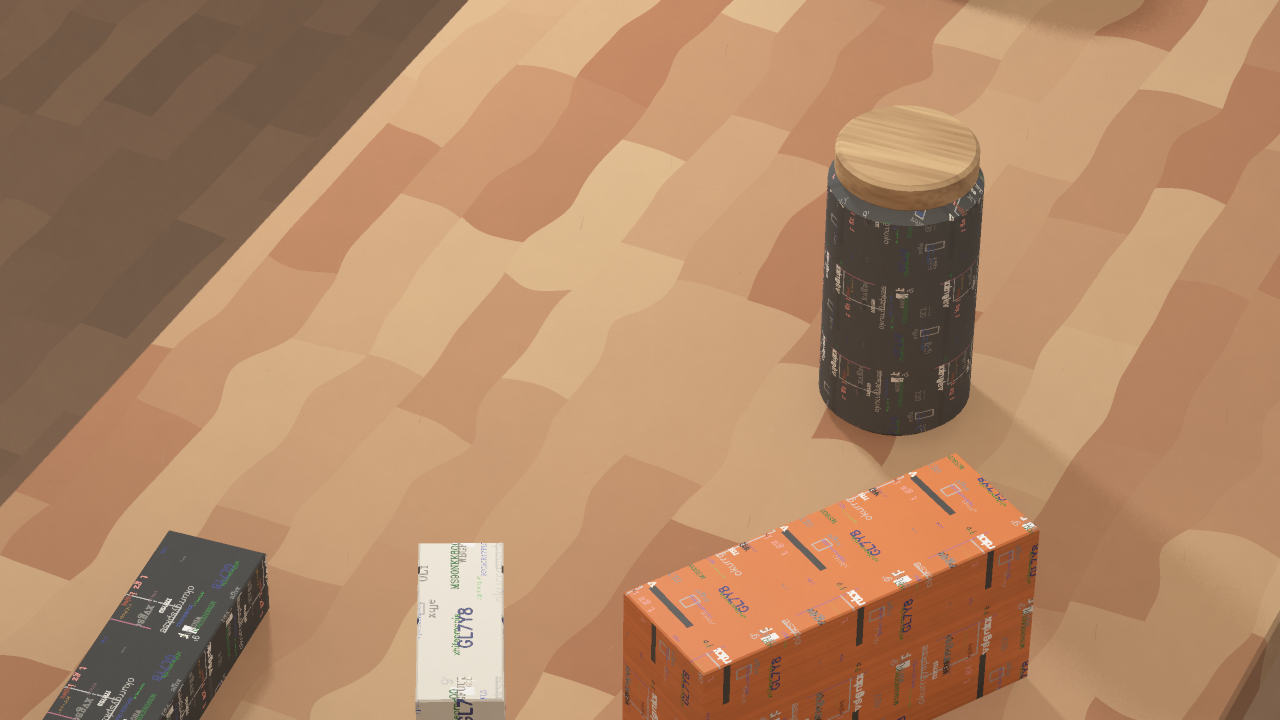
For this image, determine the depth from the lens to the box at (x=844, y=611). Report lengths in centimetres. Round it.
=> Approx. 195 cm.
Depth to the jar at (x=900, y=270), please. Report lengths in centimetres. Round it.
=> Approx. 211 cm.
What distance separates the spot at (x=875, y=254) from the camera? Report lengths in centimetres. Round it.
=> Approx. 211 cm.
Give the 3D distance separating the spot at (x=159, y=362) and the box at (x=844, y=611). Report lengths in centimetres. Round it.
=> Approx. 44 cm.
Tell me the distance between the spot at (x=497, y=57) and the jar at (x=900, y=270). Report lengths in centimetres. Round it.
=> Approx. 40 cm.
